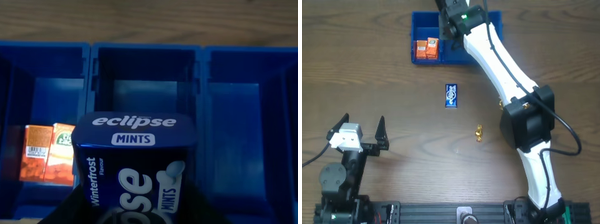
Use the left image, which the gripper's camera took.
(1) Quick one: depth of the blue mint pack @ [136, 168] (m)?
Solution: 0.061 m.
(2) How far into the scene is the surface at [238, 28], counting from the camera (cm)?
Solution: 27.8 cm.
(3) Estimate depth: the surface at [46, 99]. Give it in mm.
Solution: 247 mm.
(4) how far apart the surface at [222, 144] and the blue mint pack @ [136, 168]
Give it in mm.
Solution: 209 mm.
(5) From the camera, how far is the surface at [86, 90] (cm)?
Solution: 17.2 cm.
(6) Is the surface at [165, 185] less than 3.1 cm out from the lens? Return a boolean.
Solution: False
